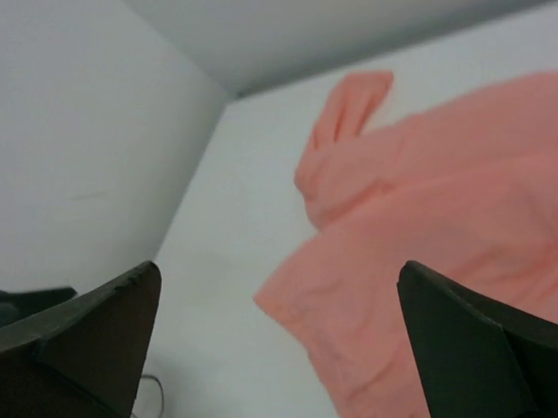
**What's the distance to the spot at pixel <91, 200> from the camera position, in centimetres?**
87

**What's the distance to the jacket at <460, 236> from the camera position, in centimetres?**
40

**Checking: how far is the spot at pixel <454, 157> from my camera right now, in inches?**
17

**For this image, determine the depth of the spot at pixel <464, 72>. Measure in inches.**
22

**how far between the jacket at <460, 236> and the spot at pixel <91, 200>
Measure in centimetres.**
76

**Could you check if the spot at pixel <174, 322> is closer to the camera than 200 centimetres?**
yep

